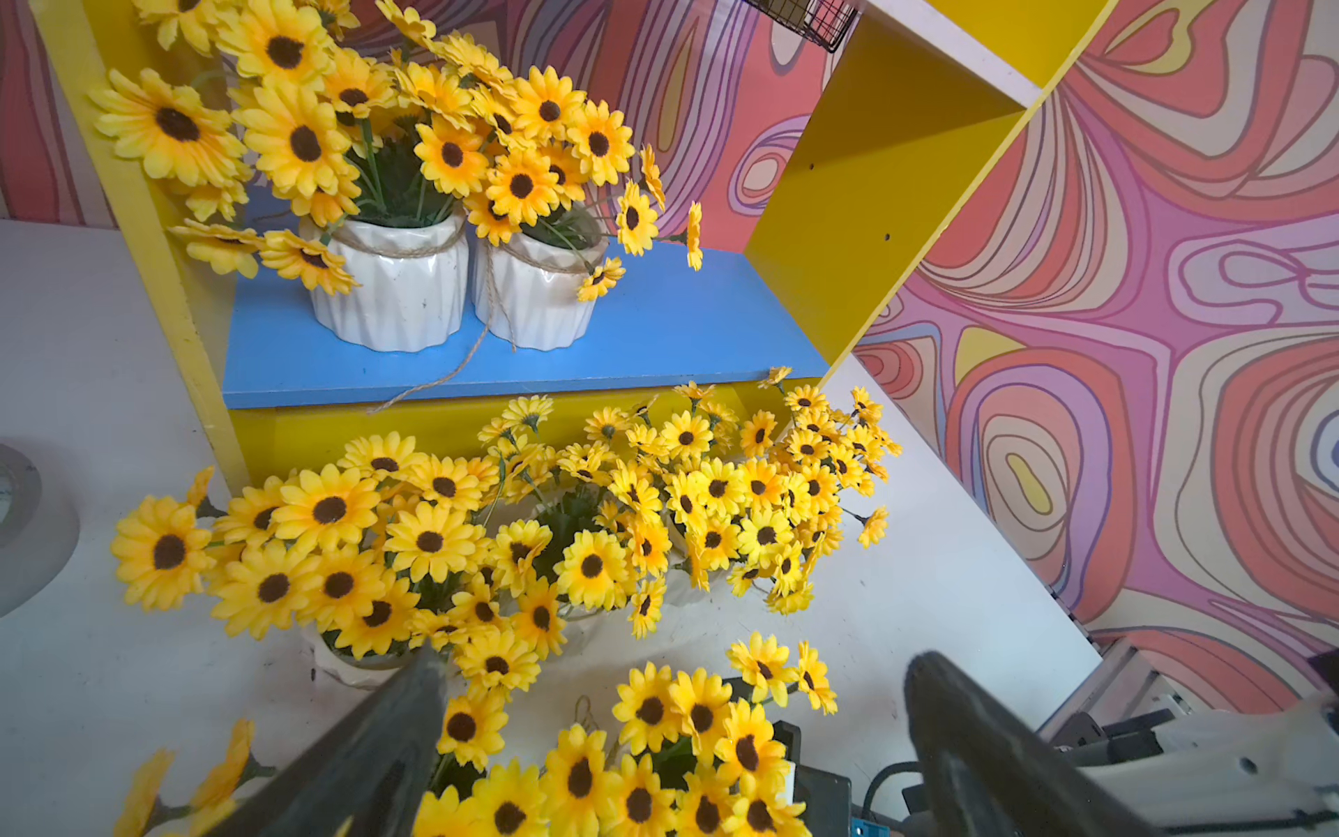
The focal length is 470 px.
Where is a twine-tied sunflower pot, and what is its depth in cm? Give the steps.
Position in the image: (402, 309)
Opposite edges: (387, 227), (395, 351)
Size in pixels = √((395 - 387)² + (351 - 227)²) = 124 px
Actual size ≈ 7.5 cm
Depth = focal length · actual size / size in pixels = 470 · 7.5 / 124 = 28.4 cm
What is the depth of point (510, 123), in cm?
24.7
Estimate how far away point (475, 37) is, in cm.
49.8
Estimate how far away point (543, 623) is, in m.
0.261
